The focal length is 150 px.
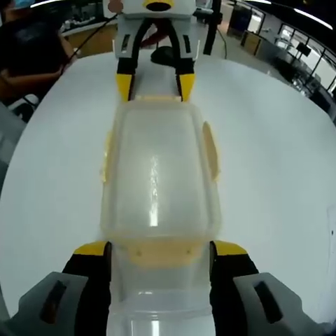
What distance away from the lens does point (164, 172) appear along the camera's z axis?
0.15 meters

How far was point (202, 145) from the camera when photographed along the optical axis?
16.9 cm

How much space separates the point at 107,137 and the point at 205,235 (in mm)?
149

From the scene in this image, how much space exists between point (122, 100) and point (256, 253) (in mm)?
261

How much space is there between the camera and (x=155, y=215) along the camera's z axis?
0.13 metres

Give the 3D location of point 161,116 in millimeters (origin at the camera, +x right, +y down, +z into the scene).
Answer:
(-8, -67, 186)

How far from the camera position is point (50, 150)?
150 mm

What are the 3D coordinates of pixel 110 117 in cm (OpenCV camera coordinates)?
(-7.6, -6.7, 17.9)

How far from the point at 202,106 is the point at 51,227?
25.0 centimetres

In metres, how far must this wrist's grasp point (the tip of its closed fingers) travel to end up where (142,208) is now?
0.04

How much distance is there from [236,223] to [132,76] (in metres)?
0.21

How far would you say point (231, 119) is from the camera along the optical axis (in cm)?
20.1

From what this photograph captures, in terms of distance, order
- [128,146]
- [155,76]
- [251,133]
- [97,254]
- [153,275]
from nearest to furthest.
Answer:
[97,254] → [153,275] → [128,146] → [251,133] → [155,76]

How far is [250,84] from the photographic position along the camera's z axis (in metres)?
0.27

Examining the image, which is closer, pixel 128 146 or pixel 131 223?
pixel 131 223

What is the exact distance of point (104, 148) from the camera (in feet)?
0.52

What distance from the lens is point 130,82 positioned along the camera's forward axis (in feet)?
0.54

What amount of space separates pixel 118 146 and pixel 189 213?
10.4 centimetres

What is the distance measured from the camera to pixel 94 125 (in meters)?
0.17

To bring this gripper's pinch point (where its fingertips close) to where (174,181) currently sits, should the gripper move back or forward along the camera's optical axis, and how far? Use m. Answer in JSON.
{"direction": "forward", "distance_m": 0.021}

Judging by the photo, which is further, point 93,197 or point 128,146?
point 128,146

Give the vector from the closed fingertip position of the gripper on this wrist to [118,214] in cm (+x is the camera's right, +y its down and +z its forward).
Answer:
(-4.9, -1.6, 0.1)

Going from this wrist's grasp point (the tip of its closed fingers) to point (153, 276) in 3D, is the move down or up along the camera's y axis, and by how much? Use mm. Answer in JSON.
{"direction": "down", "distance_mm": 37}

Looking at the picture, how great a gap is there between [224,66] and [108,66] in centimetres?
28.5

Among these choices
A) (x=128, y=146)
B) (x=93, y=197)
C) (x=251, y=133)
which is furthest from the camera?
(x=251, y=133)

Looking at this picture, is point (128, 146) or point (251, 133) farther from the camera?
point (251, 133)

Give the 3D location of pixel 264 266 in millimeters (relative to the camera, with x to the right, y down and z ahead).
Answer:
(112, 109, 112)
